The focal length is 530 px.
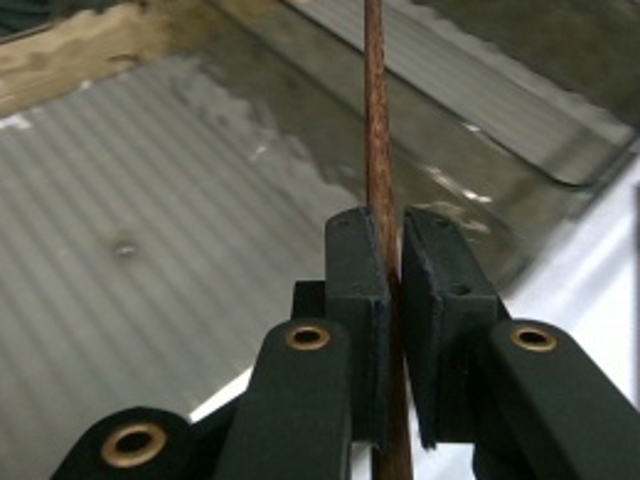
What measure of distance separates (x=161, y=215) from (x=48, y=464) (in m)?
0.108

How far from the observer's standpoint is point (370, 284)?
7.9 centimetres

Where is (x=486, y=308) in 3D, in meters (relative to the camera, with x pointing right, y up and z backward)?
(0.024, -0.010, -0.075)

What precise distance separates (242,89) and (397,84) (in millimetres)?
75

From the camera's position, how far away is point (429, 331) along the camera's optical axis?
0.256 ft

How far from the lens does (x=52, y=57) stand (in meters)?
0.287

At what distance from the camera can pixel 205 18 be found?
0.234 m

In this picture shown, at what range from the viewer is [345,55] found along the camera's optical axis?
21.4 centimetres

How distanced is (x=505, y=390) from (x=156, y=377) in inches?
6.38

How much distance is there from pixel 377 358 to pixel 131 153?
0.221m

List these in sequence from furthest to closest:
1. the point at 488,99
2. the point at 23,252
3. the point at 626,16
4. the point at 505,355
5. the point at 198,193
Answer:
the point at 488,99, the point at 626,16, the point at 198,193, the point at 23,252, the point at 505,355

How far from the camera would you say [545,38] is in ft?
1.035

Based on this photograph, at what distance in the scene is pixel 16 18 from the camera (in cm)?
26.2

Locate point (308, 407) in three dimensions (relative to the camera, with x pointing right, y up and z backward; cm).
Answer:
(-0.1, -1.8, -5.9)

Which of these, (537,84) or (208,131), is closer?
(208,131)

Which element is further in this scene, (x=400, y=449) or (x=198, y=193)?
(x=198, y=193)

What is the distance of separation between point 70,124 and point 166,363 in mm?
146

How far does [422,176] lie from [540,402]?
126mm

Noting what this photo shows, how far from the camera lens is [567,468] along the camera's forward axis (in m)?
0.051

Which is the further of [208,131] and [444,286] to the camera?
[208,131]

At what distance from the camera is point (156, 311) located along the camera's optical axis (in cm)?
21.6

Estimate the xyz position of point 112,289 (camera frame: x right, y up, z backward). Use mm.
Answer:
(-84, -20, -220)

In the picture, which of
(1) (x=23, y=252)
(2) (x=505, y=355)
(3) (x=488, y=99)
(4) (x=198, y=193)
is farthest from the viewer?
(3) (x=488, y=99)
